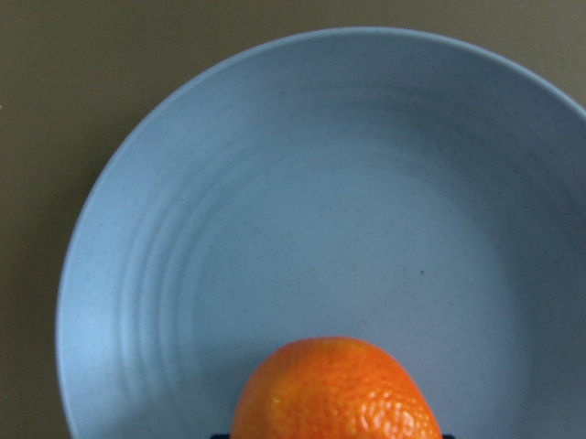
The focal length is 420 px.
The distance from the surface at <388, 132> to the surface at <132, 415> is 15.7 centimeters.
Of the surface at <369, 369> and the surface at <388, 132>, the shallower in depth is the surface at <369, 369>.
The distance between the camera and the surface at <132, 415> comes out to 17.4 centimeters.
